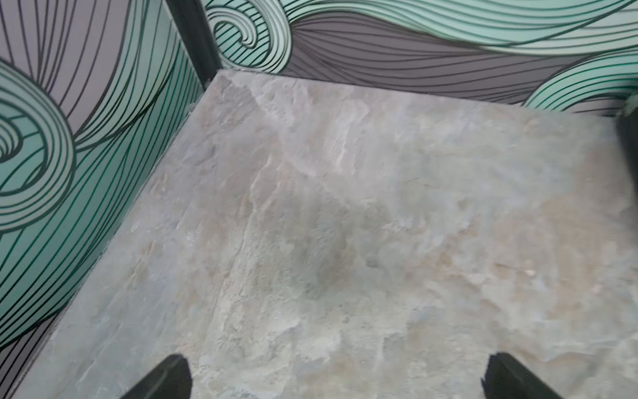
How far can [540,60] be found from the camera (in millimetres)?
340

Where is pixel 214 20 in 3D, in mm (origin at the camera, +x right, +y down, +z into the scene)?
(-139, -224, 410)

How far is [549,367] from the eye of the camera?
223 mm

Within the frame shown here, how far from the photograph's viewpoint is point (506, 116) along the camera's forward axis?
1.212ft

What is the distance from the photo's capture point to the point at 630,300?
0.794ft

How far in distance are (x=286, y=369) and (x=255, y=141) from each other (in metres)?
0.24

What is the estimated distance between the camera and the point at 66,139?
0.28 m

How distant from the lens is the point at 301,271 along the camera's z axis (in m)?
0.28

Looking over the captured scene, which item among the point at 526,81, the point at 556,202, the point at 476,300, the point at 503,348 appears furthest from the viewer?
the point at 526,81

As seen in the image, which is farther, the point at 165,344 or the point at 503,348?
the point at 165,344

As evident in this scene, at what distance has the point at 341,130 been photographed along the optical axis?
1.215 feet

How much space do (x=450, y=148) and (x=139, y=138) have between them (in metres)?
0.36

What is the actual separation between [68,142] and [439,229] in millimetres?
352

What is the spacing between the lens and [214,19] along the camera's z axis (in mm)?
410

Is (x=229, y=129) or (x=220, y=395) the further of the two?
(x=229, y=129)

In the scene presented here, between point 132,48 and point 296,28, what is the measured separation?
0.19 m

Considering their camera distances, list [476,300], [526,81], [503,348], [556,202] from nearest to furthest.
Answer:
[503,348], [476,300], [556,202], [526,81]

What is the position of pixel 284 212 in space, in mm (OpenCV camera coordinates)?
(-34, 12, 311)

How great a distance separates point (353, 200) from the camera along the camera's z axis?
312mm

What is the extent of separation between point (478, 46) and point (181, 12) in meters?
0.37

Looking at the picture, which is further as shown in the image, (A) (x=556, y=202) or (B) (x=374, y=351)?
(A) (x=556, y=202)

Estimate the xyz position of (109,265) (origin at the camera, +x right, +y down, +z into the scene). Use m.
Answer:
(-0.196, 0.058, 0.299)

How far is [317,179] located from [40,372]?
0.27 metres
